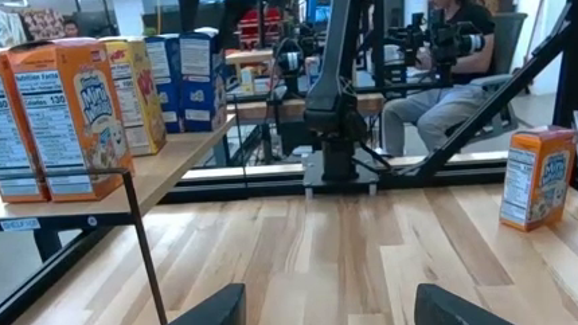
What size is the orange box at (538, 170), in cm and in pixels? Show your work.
Physical span ≈ 13.0 cm
Endpoints: (530, 230), (545, 128)
Span in pixels = √((545 - 530)² + (230 - 128)²) = 103 px
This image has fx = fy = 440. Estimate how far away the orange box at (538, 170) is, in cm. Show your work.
Depth = focal length × physical span / span in pixels = 440 × 13.0 / 103 = 55.5 cm
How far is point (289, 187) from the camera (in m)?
0.76
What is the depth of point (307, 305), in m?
0.46
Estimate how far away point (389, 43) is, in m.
2.58
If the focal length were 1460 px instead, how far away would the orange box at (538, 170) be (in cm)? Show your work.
Depth = focal length × physical span / span in pixels = 1460 × 13.0 / 103 = 184.3 cm
